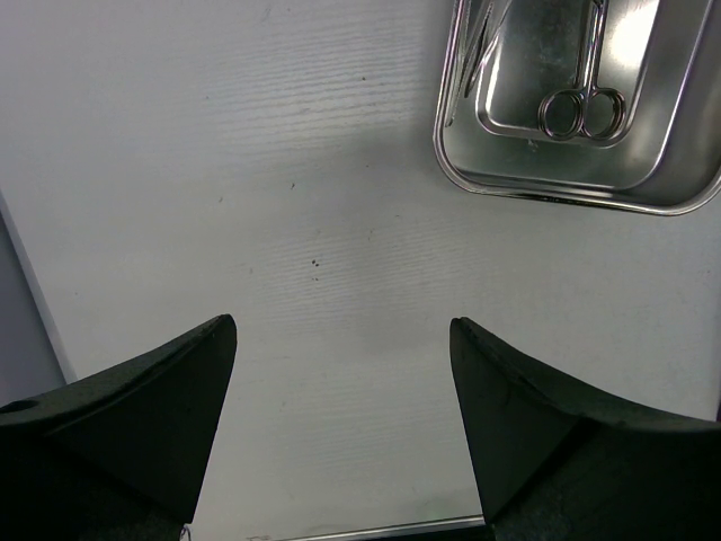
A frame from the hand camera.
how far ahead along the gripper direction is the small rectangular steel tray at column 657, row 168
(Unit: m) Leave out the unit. 0.137
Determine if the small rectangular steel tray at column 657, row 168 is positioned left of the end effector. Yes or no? no
